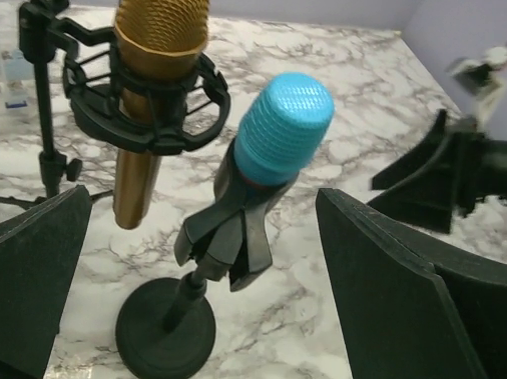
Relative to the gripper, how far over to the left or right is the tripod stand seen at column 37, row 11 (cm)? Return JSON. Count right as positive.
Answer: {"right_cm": -10.3}
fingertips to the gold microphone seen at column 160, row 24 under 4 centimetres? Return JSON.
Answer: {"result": false}
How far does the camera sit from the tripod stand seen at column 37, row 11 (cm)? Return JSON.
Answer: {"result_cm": 23.1}
